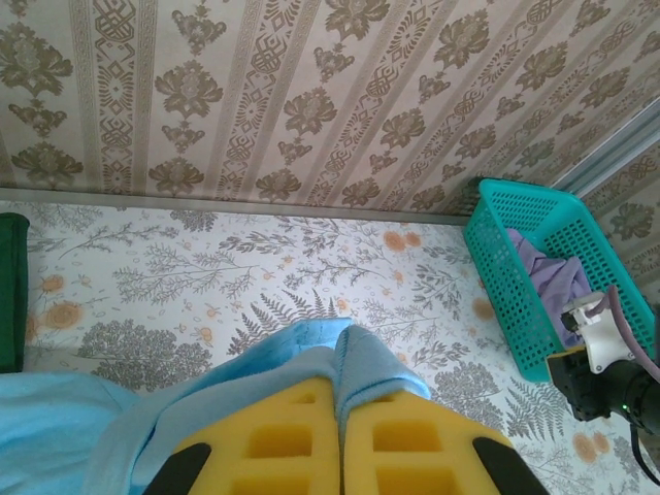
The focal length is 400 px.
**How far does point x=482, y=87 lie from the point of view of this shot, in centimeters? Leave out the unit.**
52.4

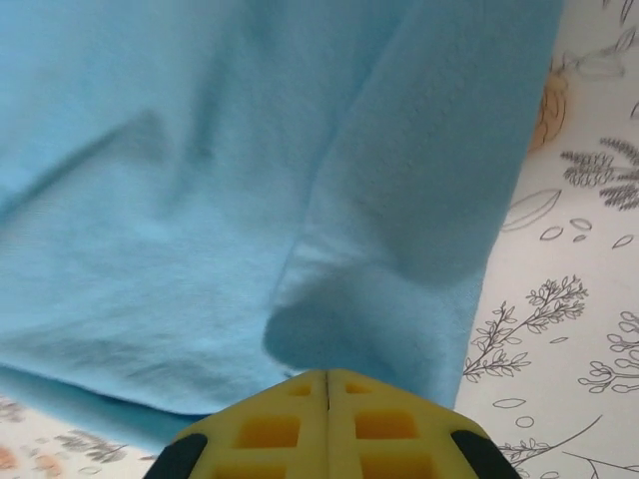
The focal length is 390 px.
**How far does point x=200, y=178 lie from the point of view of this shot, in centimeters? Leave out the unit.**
12.5

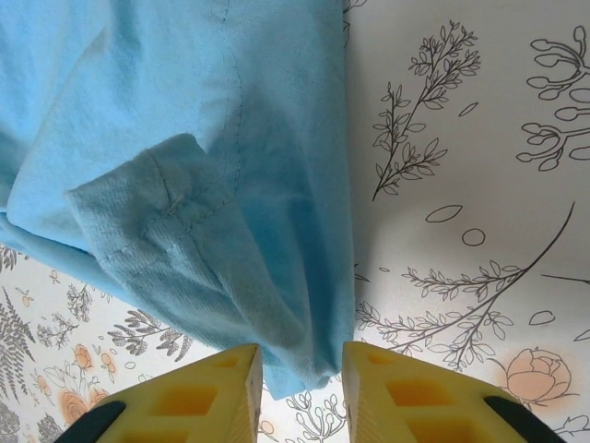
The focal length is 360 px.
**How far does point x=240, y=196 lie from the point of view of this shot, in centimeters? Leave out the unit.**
12.6

